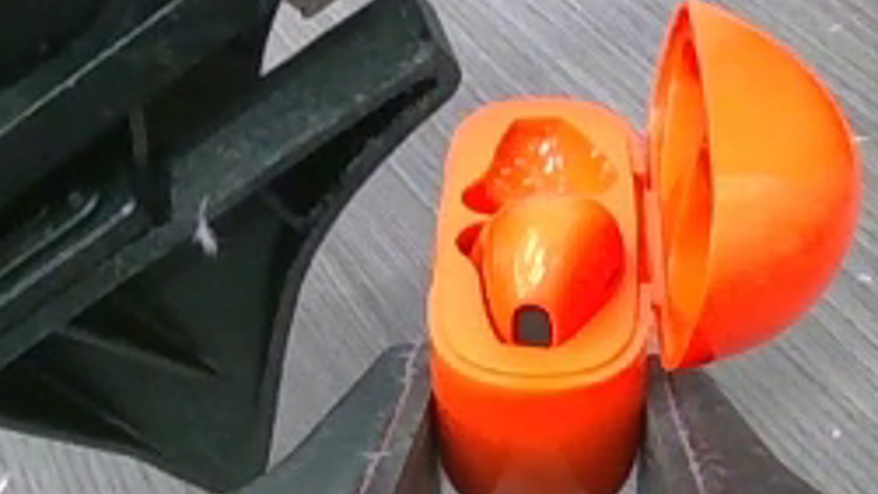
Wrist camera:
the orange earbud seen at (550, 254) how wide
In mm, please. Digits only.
13

